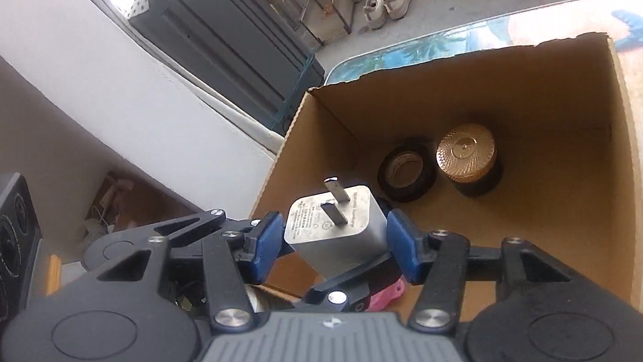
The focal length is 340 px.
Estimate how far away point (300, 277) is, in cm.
33.2
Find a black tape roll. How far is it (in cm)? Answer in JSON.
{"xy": [407, 172], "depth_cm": 36.6}
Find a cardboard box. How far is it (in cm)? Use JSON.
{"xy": [553, 102], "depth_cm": 24.8}
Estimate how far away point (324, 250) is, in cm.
13.6
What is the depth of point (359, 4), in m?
1.830
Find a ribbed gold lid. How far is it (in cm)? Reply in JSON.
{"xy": [468, 151], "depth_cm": 29.5}
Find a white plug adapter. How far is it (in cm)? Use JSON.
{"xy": [337, 229], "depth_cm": 13.3}
